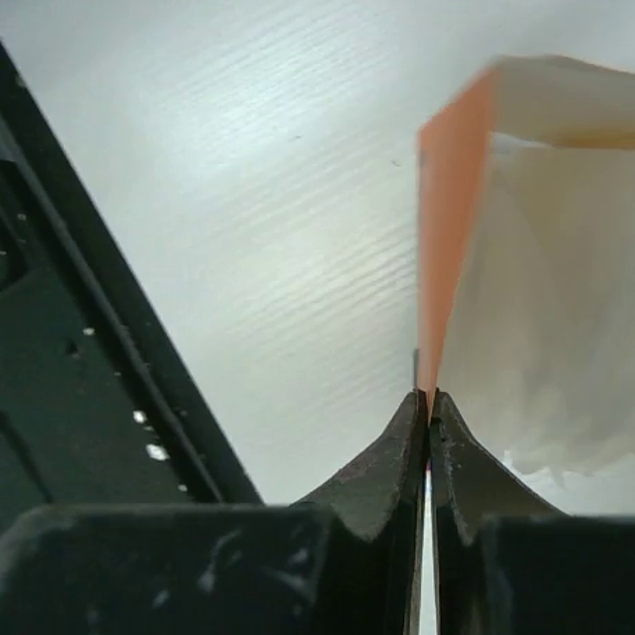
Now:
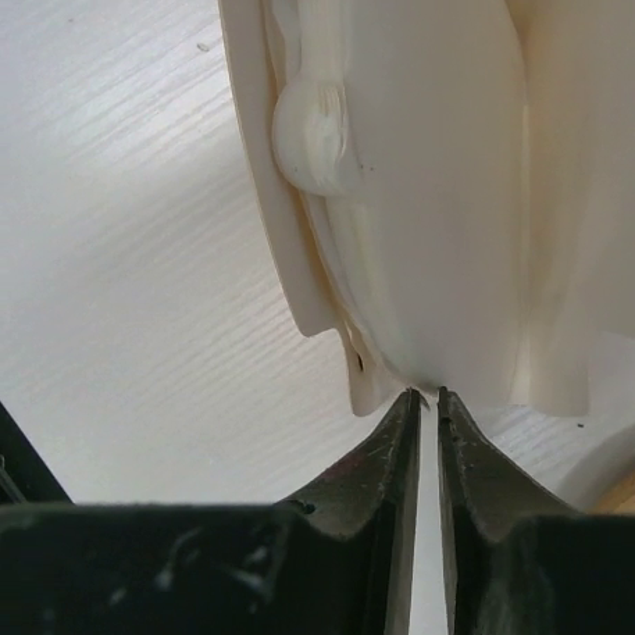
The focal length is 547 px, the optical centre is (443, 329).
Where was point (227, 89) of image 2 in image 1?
[410, 194]
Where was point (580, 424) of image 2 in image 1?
out of view
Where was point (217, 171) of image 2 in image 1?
[397, 258]
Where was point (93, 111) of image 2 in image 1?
[304, 204]
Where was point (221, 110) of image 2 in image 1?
[404, 210]
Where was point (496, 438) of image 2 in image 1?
[597, 483]
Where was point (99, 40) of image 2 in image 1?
[314, 150]
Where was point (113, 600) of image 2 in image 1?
on the gripper
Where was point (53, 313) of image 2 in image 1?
[259, 356]
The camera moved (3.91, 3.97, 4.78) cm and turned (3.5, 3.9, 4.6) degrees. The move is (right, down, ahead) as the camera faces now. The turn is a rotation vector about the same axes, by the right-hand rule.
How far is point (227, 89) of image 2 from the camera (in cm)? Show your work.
Match in image 1: (410, 194)
Lens distortion: small
Without the rotation = (410, 194) rotated by (-3.5, -3.9, -4.6) degrees = (364, 233)
Shift in y = 233 - 89 = 144 px
Pixels from centre = 233 - 329 = -96 px
Depth = (focal length * move down - pixels from centre * move ahead) / shift = (547 * 3.97 - (-96) * 4.78) / 144 = (2171.59 - (-458.88)) / 144 = 2630.47 / 144 = 18.3 cm
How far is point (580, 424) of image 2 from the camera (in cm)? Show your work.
Match in image 1: out of view, so can't triangulate
Depth ≈ 19.6 cm
